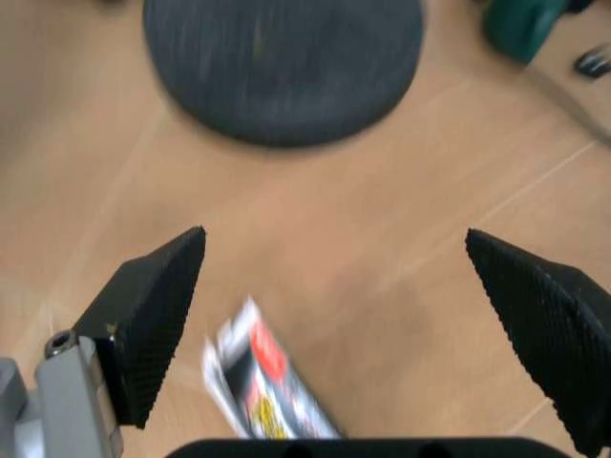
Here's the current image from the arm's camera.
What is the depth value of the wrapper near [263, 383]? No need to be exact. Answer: It's 28cm away.
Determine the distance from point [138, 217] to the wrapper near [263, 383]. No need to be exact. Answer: Estimated: 21cm.
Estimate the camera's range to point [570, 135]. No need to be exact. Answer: Somewhere near 43cm.
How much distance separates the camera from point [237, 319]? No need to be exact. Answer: 33cm from the camera.
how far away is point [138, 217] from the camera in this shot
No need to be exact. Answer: Roughly 37cm.
